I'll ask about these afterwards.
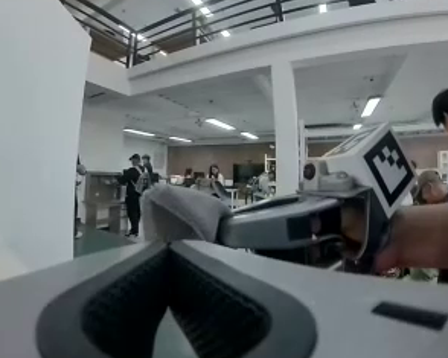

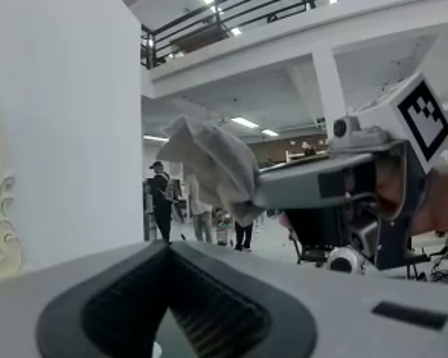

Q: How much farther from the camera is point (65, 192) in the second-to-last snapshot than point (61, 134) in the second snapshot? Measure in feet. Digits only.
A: 1.5
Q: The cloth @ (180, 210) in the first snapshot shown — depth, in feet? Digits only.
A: 0.6
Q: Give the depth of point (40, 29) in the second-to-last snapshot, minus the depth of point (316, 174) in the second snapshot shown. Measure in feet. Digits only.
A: 2.2
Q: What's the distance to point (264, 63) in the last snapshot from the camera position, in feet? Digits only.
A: 8.3
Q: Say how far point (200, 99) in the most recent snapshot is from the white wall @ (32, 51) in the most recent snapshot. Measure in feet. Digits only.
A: 10.8
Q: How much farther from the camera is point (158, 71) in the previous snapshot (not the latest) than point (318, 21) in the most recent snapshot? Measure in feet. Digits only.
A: 3.2
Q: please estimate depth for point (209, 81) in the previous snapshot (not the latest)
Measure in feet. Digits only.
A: 9.6
